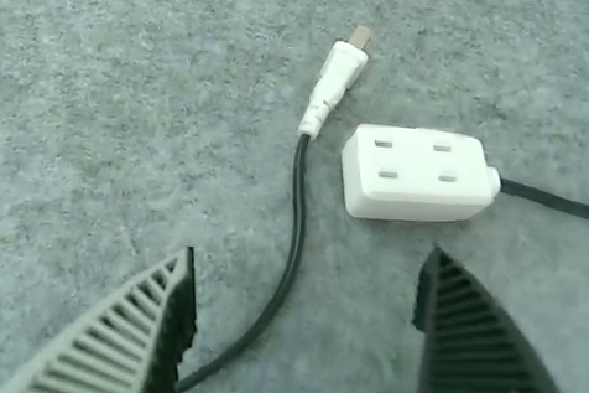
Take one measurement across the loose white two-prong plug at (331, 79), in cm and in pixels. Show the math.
Actual span ≈ 1.1 cm
Opposite edges: (320, 74), (348, 88)
Apparent span = √((348 - 320)² + (88 - 74)²) = 31 px
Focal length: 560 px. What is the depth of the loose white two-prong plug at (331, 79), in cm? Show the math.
Depth = focal length · actual span / apparent span = 560 · 1.1 / 31 = 19.9 cm
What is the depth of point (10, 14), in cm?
20.8
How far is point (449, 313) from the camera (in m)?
0.108
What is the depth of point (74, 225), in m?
0.179
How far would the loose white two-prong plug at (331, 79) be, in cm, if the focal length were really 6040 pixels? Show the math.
Depth = focal length · actual span / apparent span = 6040 · 1.1 / 31 = 214.3 cm
